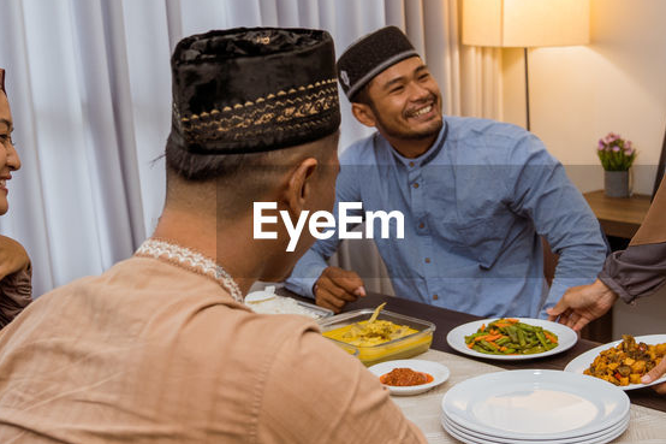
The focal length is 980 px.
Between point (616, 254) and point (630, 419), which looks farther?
point (616, 254)

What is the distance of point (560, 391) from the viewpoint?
1590mm

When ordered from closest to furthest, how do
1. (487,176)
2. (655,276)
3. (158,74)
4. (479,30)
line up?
(655,276) < (487,176) < (158,74) < (479,30)

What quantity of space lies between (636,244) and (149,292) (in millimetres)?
1147

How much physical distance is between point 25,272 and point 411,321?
0.87 meters

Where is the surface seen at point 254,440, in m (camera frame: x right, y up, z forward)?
(-0.07, -0.21, 0.94)

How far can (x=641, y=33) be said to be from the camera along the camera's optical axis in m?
3.67

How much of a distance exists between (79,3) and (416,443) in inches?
92.6

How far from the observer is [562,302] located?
197cm

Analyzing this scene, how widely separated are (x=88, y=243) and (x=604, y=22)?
2.12 metres

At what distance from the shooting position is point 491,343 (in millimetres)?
1882

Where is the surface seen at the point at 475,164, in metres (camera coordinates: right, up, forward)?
(0.40, 0.16, 2.70)

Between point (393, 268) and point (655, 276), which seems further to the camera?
point (393, 268)

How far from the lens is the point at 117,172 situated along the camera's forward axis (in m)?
3.14

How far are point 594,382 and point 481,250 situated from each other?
1.20 metres

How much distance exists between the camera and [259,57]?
1.09 meters

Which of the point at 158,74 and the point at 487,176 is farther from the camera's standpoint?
the point at 158,74

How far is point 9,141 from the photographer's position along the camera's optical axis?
1.96 m

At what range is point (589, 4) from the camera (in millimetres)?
3793

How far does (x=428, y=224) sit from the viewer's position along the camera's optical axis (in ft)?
9.11

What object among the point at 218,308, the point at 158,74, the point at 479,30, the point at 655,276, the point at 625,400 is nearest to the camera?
the point at 218,308

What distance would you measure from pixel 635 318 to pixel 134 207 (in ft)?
6.52

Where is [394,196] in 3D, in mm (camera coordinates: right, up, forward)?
(183, 73, 2840)
